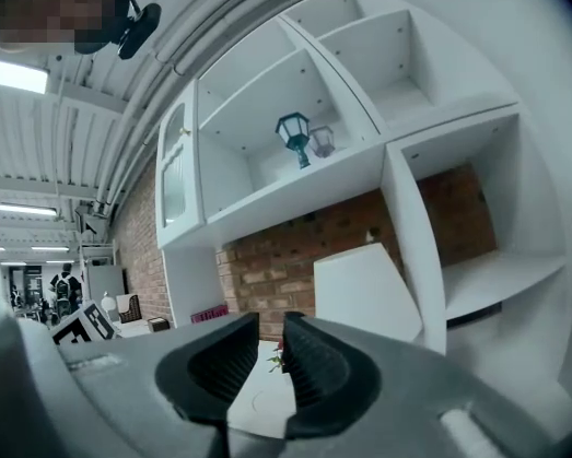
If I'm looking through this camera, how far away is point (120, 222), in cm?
I'd say 197.5 centimeters.
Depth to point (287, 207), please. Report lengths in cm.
The camera is 40.9 centimeters from point (287, 207).
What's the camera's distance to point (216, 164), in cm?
Close to 47.1 centimeters.
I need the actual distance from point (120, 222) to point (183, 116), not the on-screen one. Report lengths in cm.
276.8 centimeters or so.
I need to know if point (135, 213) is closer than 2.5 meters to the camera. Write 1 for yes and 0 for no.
1
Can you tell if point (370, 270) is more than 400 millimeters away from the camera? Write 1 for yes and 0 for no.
0
